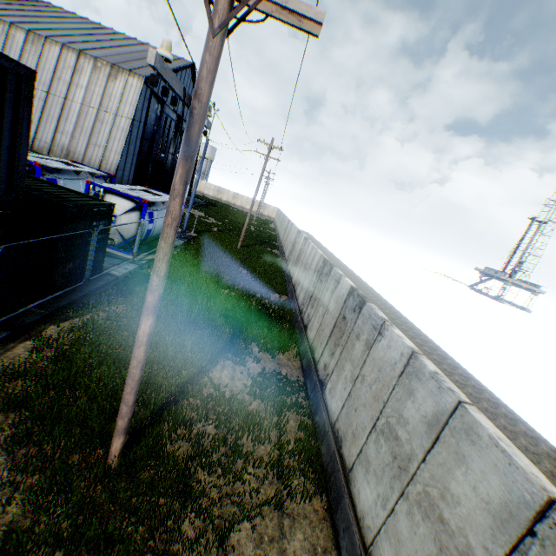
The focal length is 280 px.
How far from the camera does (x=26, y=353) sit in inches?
265

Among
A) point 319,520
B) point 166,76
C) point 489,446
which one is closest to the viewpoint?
point 166,76

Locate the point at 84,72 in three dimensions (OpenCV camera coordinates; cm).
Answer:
(-1726, -1835, 2483)

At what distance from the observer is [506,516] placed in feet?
8.87

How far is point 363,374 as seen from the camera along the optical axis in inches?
238

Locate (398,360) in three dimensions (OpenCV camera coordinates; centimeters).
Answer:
(219, 151, 505)

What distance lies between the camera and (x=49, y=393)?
578 centimetres

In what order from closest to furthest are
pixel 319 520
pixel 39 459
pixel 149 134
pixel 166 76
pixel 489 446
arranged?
pixel 166 76, pixel 489 446, pixel 39 459, pixel 319 520, pixel 149 134

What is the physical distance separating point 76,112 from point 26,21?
1032cm

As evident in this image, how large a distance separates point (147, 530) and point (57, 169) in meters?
17.7

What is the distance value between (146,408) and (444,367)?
50.8 ft

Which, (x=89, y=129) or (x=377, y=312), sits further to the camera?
(x=89, y=129)

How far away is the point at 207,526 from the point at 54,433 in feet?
10.3

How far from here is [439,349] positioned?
18.4 metres

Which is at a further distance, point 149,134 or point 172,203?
point 149,134

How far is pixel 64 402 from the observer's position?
5477 mm

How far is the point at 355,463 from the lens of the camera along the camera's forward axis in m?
5.30

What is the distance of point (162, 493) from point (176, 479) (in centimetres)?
48

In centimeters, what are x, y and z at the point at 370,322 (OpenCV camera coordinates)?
(216, 104, 648)

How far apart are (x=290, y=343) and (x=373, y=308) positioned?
521 cm

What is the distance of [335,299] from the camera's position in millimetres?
9203

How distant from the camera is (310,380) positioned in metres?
8.95

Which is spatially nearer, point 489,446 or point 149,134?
point 489,446
